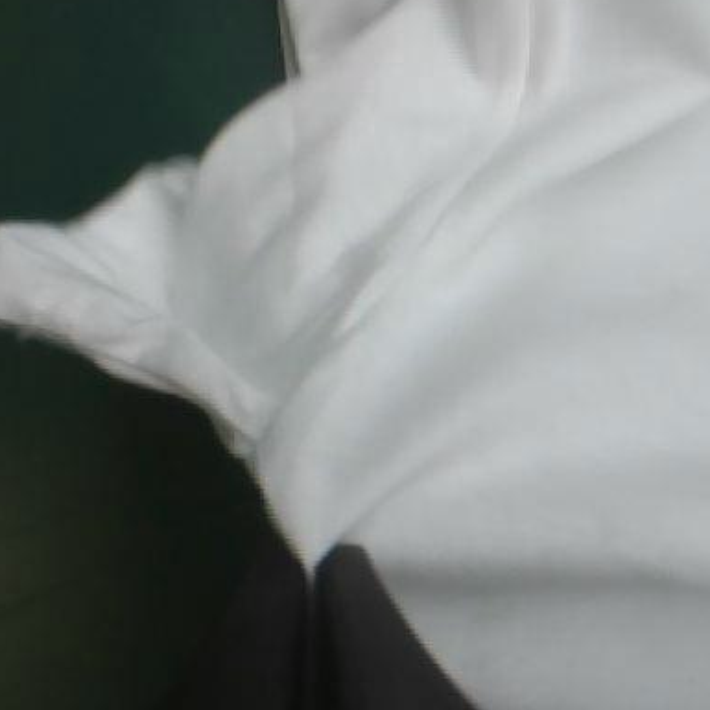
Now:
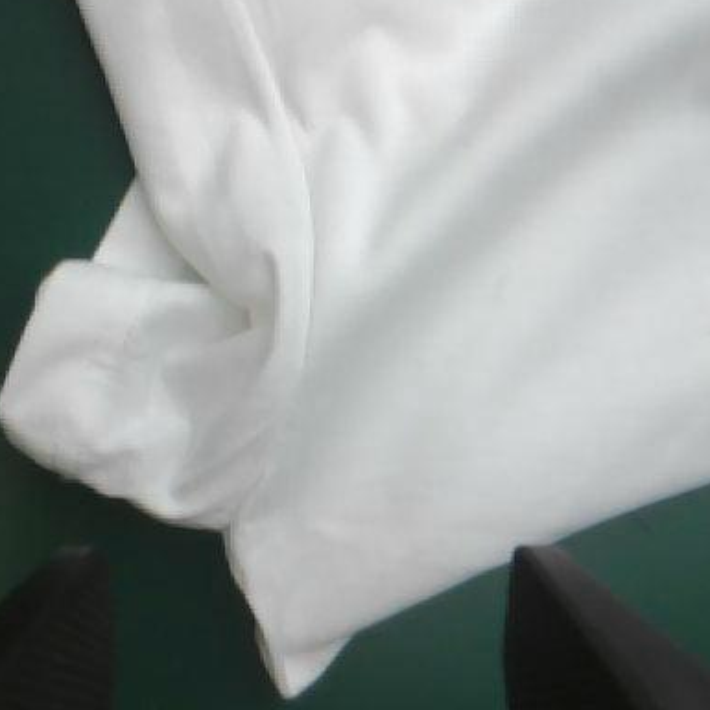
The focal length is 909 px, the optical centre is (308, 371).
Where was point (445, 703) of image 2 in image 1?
out of view
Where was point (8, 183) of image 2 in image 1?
out of view
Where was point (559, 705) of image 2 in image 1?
on the gripper
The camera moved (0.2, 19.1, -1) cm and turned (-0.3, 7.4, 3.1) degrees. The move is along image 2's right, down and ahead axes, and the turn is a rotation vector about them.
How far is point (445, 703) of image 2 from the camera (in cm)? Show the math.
Same point in image 1: out of view, so can't triangulate
Estimated depth ≈ 26.1 cm
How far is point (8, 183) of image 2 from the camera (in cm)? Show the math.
Same point in image 1: out of view, so can't triangulate
Estimated depth ≈ 24.7 cm
